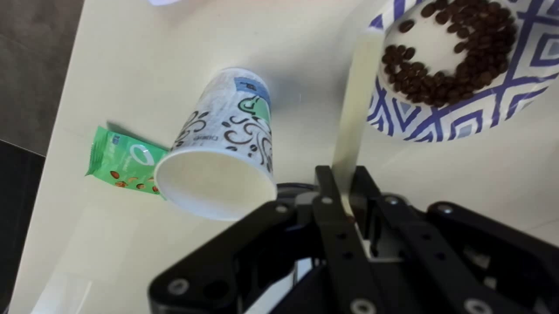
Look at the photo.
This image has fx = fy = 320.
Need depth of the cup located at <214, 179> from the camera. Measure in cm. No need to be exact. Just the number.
27
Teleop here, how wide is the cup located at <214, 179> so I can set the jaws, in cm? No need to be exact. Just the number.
8
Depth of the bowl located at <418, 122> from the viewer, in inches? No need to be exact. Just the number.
11
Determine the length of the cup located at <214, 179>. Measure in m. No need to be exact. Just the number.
0.12
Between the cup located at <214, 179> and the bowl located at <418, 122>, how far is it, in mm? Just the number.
188
